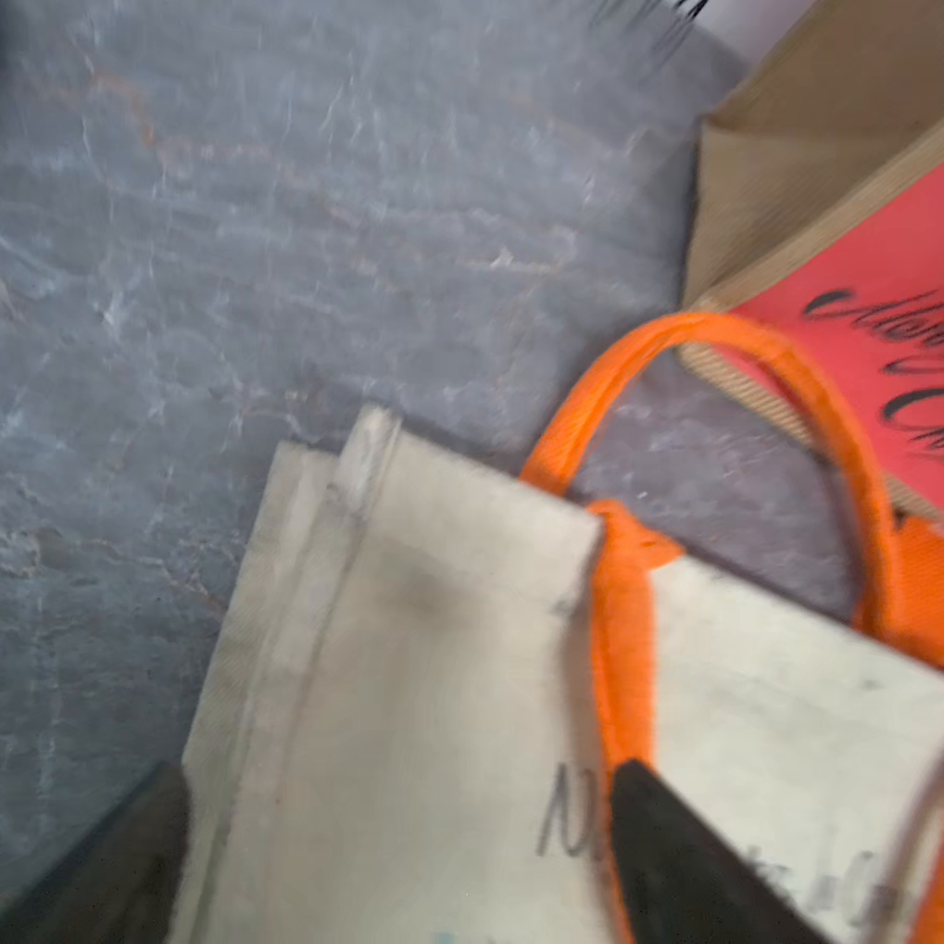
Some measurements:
<question>Which direction should the gripper move sideways to line up with the canvas bag at pixel (930, 185)?</question>
<answer>right</answer>
<question>In this image, which way should the gripper move vertically to get closer to the canvas bag at pixel (930, 185)? Answer up or down.</question>
<answer>up</answer>
